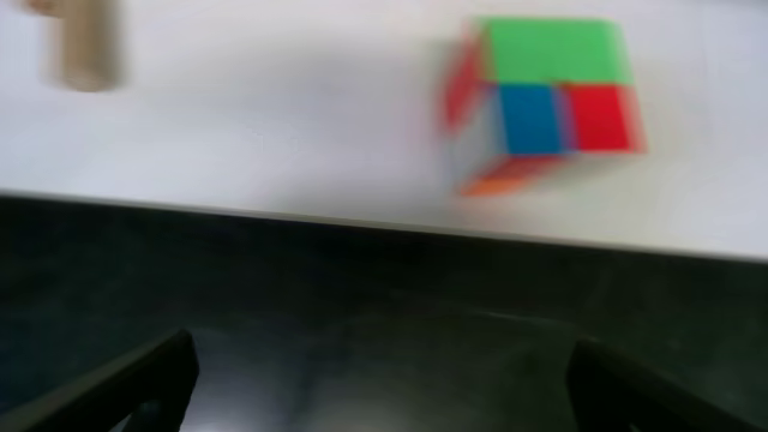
How far am I from the multi-coloured puzzle cube located at (x=546, y=102), measured at the fingertips?
A. 9 cm
B. 13 cm
A
